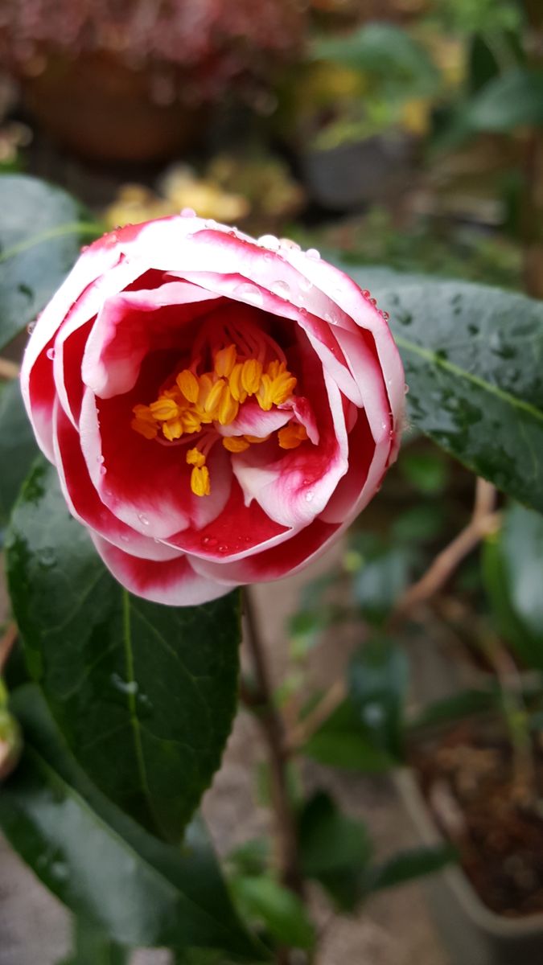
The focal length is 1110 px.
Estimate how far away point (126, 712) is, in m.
0.207
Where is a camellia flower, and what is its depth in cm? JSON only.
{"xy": [212, 405], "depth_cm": 19.4}
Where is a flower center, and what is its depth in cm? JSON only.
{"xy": [220, 401], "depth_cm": 19.5}
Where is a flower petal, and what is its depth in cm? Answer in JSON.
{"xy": [159, 577], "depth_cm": 19.3}
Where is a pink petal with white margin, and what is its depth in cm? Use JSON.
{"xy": [360, 317], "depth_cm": 16.9}
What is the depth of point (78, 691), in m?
0.206
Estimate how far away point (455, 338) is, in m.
0.228
